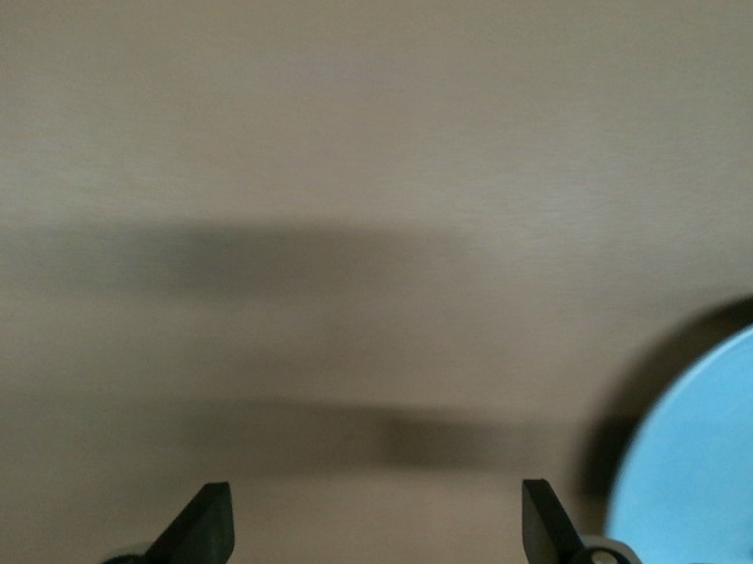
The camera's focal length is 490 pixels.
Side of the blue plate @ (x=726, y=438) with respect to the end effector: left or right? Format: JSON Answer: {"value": "right"}
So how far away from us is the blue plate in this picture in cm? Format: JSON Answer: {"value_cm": 21.2}
